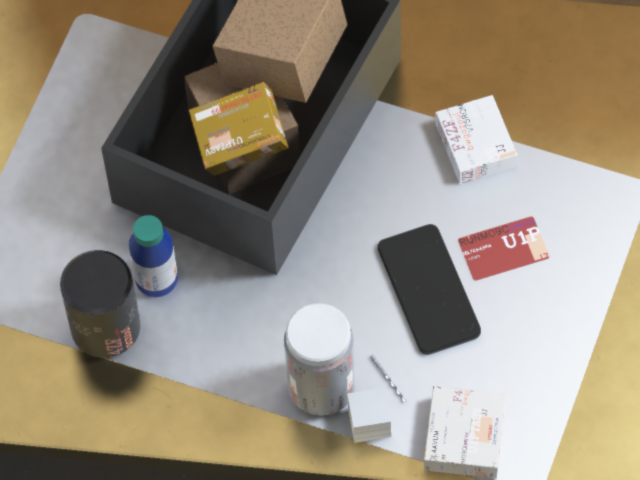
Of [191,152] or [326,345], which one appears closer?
[326,345]

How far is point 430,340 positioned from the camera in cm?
307.4

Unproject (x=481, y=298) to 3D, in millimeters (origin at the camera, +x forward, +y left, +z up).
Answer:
(3104, -170, -62)

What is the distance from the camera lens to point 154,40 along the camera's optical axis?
10.716ft

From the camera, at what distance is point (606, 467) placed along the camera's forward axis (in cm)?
301.1

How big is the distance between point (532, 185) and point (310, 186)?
24.6cm

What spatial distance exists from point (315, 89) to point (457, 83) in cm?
15.6

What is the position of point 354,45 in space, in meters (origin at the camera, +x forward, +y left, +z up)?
(3.252, -0.038, 0.215)

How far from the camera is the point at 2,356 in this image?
10.141ft

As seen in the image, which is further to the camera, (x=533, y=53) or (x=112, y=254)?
(x=533, y=53)

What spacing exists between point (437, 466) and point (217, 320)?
289 millimetres

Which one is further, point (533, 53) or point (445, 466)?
point (533, 53)

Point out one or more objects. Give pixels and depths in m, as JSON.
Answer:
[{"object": "bottle", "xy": [152, 257], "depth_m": 3.043}]

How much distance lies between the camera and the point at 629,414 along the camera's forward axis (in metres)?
3.04

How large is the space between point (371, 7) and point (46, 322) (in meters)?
0.48

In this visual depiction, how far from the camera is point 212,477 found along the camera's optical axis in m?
3.74

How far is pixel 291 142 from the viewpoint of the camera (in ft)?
10.28

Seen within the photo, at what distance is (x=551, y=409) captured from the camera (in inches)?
119.76
